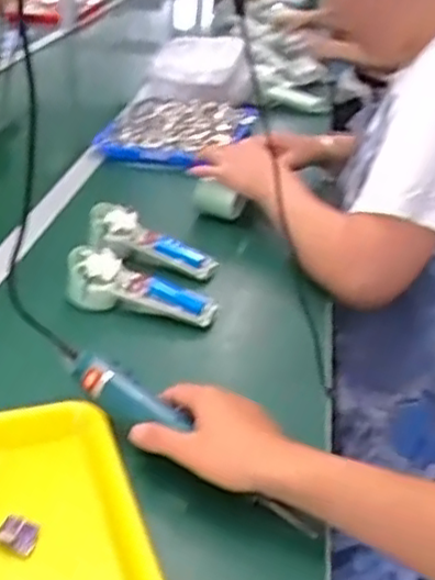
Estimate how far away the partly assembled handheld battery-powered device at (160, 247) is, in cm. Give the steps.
Endpoints: (89, 215), (218, 266)
Actual span ≈ 18.1 cm
Span in the image = sqrt((218 - 89)^2 + (266 - 215)^2) = 139 px
Focal length ≈ 710 px
Distance from the camera = focal length * actual span / span in the image = 710 * 18.1 / 139 = 92.5 cm
